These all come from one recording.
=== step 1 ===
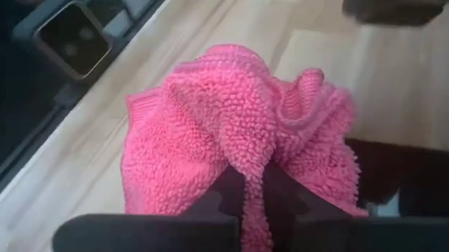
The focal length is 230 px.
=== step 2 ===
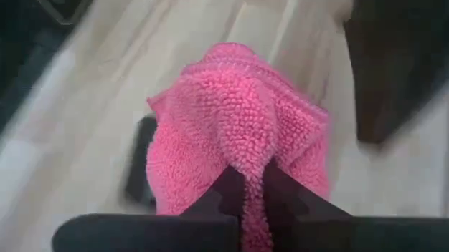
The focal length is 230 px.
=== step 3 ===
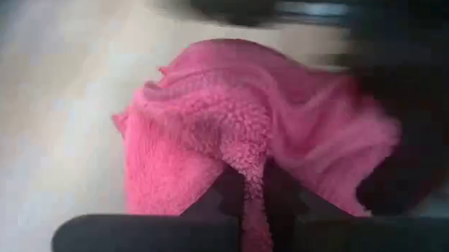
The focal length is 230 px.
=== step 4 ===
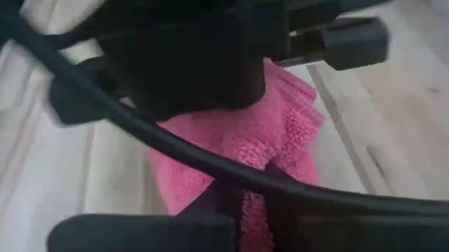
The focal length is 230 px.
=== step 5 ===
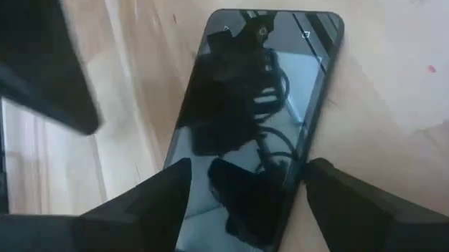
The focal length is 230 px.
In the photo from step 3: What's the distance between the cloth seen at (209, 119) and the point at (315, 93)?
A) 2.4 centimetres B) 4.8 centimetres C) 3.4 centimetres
B
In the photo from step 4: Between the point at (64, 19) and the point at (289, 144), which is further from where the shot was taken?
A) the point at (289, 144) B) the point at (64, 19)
B
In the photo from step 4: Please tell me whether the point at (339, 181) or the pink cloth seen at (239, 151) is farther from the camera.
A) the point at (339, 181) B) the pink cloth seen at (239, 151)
A
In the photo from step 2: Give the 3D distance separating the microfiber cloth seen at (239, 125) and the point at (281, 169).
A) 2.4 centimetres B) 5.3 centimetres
A
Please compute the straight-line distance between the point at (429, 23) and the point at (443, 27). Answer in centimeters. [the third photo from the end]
0.4 centimetres
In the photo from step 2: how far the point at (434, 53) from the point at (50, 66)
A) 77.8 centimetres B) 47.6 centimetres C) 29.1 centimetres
C
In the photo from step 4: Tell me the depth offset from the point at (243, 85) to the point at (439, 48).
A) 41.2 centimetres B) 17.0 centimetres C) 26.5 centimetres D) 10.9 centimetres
B
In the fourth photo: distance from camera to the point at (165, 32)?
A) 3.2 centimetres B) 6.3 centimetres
B
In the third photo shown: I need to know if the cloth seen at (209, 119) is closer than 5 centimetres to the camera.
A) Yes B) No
B
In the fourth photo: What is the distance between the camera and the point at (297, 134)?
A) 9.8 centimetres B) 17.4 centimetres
A
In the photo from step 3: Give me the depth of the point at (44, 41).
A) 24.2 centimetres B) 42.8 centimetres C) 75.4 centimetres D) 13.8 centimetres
D
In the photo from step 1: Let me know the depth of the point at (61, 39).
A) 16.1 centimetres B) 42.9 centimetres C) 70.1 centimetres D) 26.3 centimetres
A
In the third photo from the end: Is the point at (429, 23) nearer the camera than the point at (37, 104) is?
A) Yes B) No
A
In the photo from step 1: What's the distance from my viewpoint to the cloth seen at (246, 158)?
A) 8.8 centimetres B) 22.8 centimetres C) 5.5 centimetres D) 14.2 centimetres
A
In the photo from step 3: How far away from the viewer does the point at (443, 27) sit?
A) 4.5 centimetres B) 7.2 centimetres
B
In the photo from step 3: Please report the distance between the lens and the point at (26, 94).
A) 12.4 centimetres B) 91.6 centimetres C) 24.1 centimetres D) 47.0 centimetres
A
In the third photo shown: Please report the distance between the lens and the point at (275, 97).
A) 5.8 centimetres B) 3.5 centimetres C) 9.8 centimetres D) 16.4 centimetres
C
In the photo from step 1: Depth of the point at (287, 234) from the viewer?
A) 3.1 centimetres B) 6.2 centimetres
B
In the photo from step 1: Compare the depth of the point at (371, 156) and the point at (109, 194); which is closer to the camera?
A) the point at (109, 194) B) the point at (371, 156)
B
